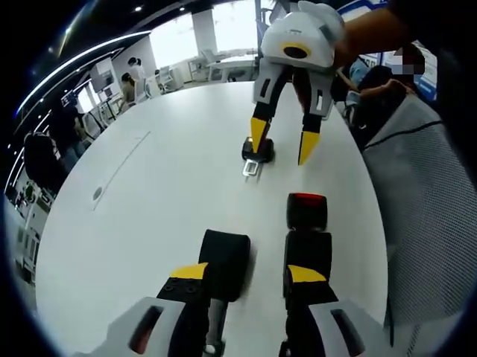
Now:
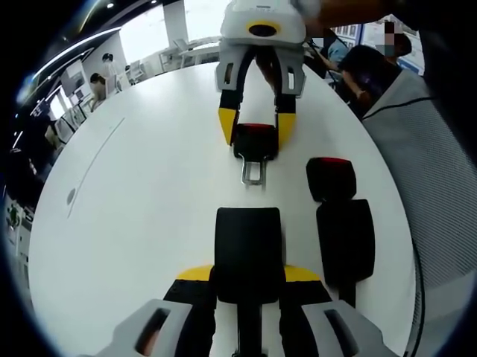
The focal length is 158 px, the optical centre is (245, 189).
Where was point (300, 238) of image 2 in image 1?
[269, 256]
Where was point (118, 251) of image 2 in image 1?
[134, 243]
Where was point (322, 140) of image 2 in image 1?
[312, 174]
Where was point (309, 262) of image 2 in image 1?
[272, 276]
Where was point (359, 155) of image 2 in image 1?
[347, 189]
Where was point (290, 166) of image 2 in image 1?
[275, 196]
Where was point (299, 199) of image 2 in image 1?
[276, 226]
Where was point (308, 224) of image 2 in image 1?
[278, 247]
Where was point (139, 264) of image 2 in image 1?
[149, 255]
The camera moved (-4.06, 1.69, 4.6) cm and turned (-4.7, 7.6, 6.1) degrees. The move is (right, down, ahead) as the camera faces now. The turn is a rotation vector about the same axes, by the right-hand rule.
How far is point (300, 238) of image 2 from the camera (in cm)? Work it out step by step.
Match in image 1: (269, 256)
Lens distortion: too large to triangulate
Estimated depth ≈ 14.0 cm
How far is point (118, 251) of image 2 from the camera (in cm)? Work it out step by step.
Match in image 1: (134, 243)
Lens distortion: too large to triangulate
Estimated depth ≈ 13.0 cm
